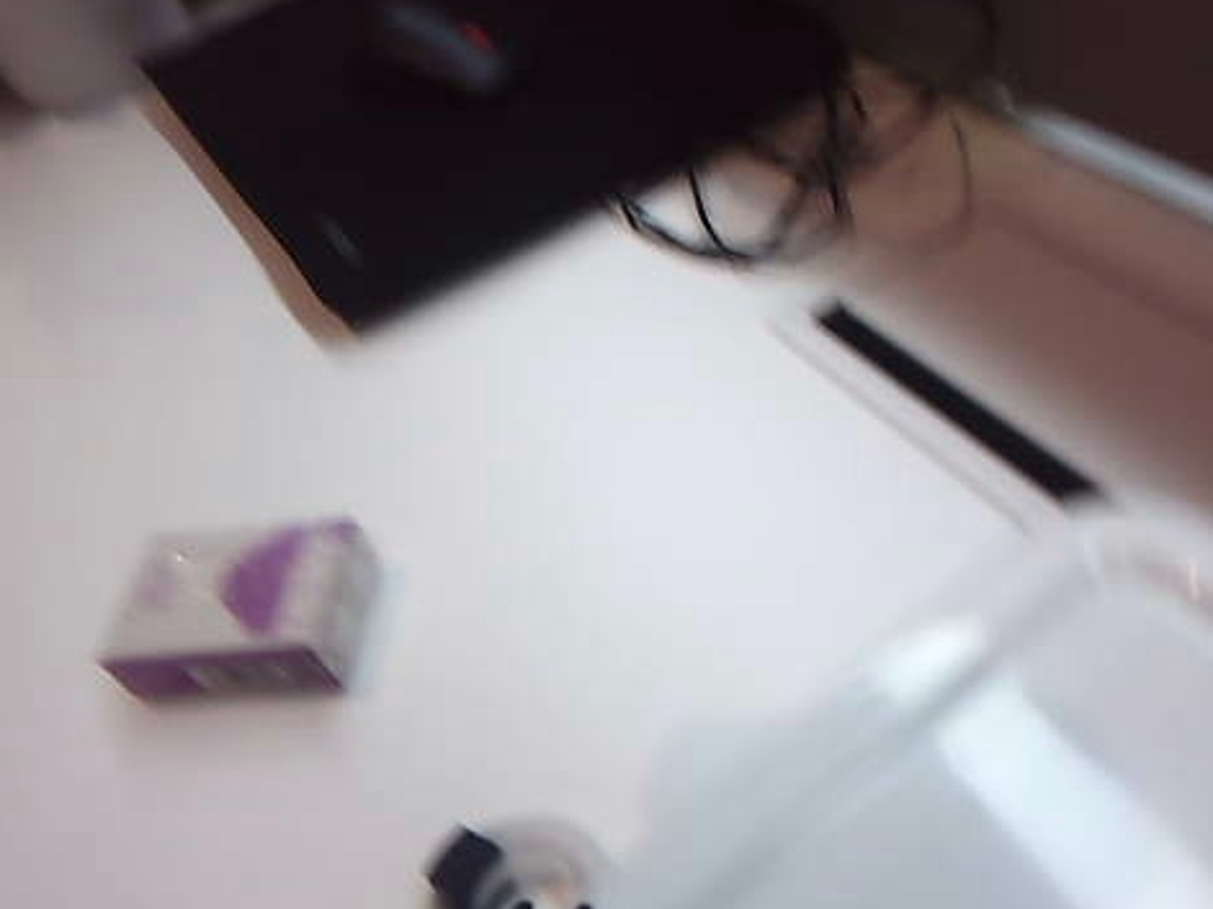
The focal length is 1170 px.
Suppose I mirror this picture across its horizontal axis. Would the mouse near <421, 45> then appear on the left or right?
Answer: Left.
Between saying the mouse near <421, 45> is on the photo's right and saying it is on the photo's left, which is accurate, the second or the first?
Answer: The second.
